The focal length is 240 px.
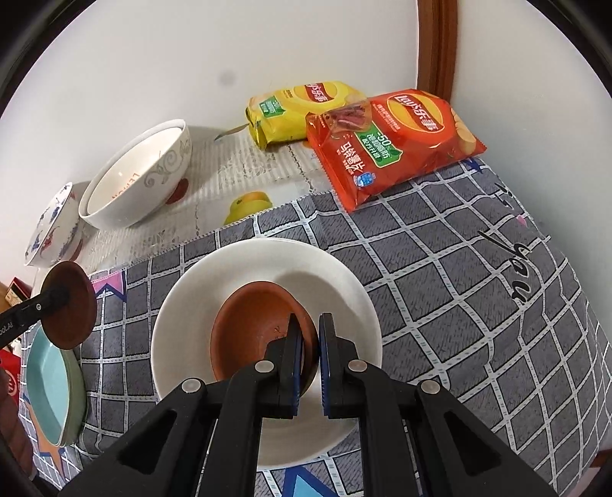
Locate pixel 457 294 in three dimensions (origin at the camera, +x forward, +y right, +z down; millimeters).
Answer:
(151, 109, 26)

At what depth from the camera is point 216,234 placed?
0.695 feet

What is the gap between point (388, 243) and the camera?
7.36 inches

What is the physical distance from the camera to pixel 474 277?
0.505 ft

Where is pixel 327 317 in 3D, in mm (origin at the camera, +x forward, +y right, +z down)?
(113, 8, 28)

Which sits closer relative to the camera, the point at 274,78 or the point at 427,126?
the point at 427,126

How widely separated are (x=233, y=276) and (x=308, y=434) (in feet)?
0.329

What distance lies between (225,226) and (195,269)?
9.4 cm

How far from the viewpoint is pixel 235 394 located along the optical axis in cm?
6.2

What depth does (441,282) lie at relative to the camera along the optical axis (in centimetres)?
16.0

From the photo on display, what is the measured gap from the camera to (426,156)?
7.43 inches

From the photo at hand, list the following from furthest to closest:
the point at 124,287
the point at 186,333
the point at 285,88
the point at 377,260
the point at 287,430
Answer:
the point at 285,88, the point at 124,287, the point at 377,260, the point at 186,333, the point at 287,430

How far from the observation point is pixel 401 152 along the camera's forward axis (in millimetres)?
184

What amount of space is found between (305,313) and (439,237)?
0.143m

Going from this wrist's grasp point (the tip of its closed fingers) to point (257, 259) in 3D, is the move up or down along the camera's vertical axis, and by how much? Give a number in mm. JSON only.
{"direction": "up", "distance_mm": 37}

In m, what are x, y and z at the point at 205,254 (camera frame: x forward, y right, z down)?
(0.202, -0.098, -0.006)

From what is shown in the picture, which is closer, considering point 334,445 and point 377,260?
point 334,445

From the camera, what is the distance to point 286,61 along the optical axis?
0.278m

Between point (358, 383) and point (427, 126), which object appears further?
point (427, 126)

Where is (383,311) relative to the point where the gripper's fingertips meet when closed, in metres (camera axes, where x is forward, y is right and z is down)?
(0.029, 0.050, 0.000)

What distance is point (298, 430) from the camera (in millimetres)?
97

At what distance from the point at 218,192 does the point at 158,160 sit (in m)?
0.084

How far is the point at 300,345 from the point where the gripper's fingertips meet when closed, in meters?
0.037

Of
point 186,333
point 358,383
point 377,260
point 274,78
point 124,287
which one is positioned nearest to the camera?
point 358,383

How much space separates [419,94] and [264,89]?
248 millimetres

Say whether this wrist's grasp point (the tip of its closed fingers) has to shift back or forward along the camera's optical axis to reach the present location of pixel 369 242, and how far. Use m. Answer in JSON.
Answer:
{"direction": "forward", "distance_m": 0.060}

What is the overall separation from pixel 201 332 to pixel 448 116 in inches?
11.94
